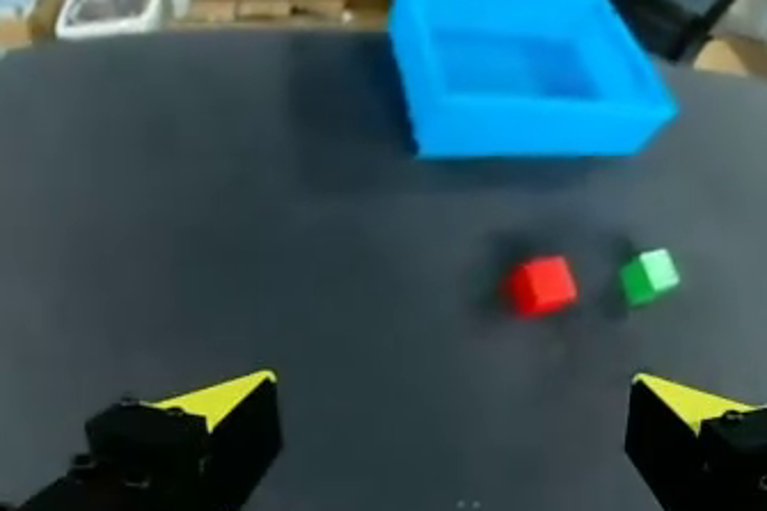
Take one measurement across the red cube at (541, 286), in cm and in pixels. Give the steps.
Actual size ≈ 4.7 cm
Edge pixels: (507, 295), (574, 278)
Size in pixels = √((574 - 507)² + (295 - 278)²) = 69 px
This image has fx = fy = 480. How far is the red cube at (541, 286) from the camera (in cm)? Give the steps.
Distance = focal length · actual size / size in pixels = 480 · 4.7 / 69 = 32.7 cm
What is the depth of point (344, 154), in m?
0.344
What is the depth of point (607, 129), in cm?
39.0
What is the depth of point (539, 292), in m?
0.302
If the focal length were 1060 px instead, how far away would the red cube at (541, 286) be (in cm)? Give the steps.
Distance = focal length · actual size / size in pixels = 1060 · 4.7 / 69 = 72.2 cm
